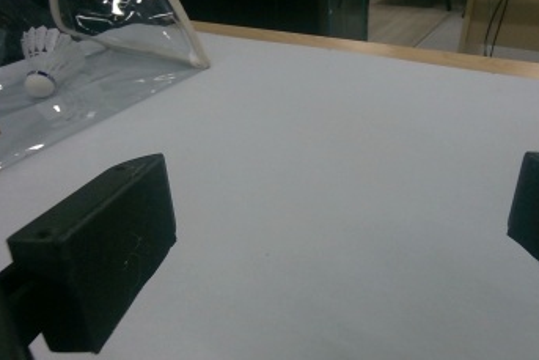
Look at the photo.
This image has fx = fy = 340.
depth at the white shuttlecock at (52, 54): 15.5 inches
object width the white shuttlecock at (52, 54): 2.6 inches
